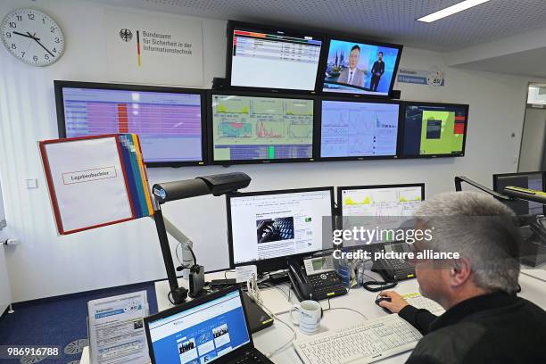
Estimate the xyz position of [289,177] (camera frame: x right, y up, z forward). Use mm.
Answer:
(179, 43, 3320)

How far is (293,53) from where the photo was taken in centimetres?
295

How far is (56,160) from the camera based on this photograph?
0.93m

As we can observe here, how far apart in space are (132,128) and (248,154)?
3.46 feet

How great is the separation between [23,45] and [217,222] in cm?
211

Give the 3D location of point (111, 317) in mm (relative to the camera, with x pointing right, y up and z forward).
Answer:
(-540, -451, 1022)

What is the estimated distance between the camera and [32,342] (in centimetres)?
219

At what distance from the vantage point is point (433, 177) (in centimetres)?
410

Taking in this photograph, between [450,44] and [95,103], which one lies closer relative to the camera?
[95,103]

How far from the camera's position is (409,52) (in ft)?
12.2

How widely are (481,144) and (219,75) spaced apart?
3.80 meters

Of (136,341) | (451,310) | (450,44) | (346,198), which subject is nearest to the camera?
(451,310)

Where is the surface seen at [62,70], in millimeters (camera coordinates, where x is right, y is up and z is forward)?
(-1698, 894, 2467)

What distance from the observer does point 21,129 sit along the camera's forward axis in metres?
2.41

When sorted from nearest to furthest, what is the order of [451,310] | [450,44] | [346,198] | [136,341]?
[451,310] < [136,341] < [346,198] < [450,44]

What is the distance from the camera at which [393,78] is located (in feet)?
11.3

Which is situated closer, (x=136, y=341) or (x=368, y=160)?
(x=136, y=341)

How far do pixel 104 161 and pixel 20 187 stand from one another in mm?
2068

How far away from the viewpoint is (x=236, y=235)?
1.42 metres

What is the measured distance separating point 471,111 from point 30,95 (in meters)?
4.99

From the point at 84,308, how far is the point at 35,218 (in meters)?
0.85

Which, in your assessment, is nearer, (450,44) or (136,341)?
(136,341)

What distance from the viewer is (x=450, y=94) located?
405 cm
